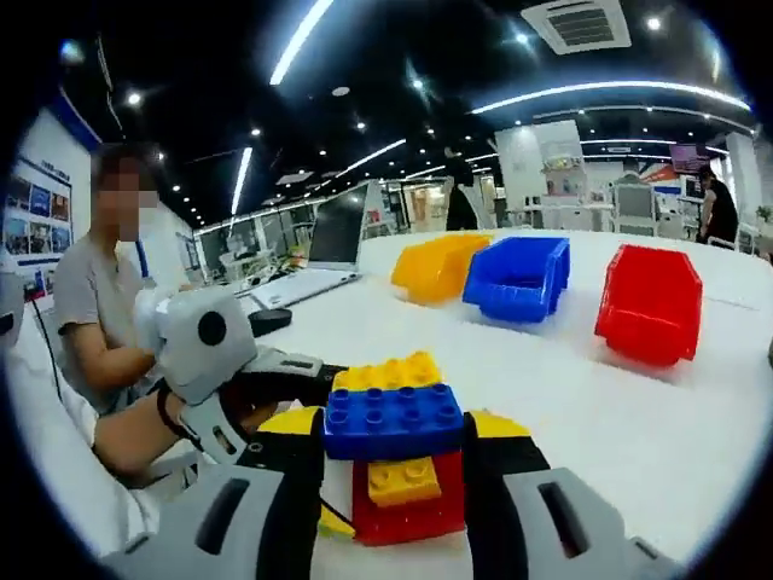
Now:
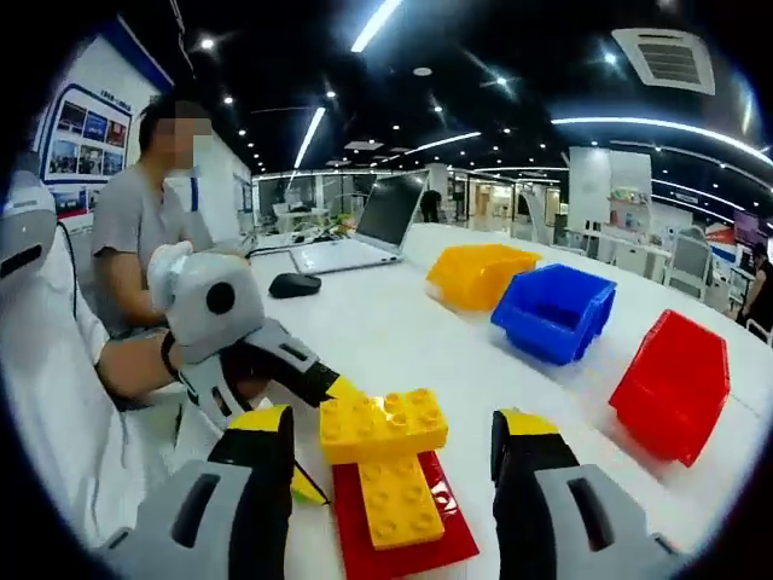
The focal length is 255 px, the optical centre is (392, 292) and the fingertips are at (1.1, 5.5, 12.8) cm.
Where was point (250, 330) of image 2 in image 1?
[246, 360]
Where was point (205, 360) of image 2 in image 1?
[205, 401]
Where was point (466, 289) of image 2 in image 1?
[431, 281]
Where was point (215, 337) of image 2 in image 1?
[213, 372]
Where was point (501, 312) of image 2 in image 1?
[470, 290]
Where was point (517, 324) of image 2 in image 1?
[488, 297]
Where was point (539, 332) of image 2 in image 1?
[510, 298]
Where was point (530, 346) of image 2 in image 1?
[505, 313]
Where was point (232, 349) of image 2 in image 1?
[230, 385]
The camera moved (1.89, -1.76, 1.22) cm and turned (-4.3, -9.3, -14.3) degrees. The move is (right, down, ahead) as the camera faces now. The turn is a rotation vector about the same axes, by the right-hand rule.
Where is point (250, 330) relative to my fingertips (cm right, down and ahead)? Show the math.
Same point in image 1: (246, 360)
Lens distortion: too large to triangulate
Depth ≈ 17.4 cm
Right of the camera ≈ -11.0 cm
Down from the camera ≈ 3.0 cm
Offset = (right, down, depth) - fingertips = (-11.0, 3.0, 17.4) - (1.1, 5.5, 12.8) = (-12.1, -2.5, 4.6) cm
Would the fingertips close on that exact spot? no
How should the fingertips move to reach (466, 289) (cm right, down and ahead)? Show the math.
Same point in image 1: (431, 281)
Lens distortion: too large to triangulate
Depth ≈ 35.7 cm
Right of the camera ≈ 10.8 cm
Down from the camera ≈ -0.4 cm
Offset = (right, down, depth) - fingertips = (10.8, -0.4, 35.7) - (1.1, 5.5, 12.8) = (9.7, -5.9, 22.9) cm
Would the fingertips close on that exact spot? no
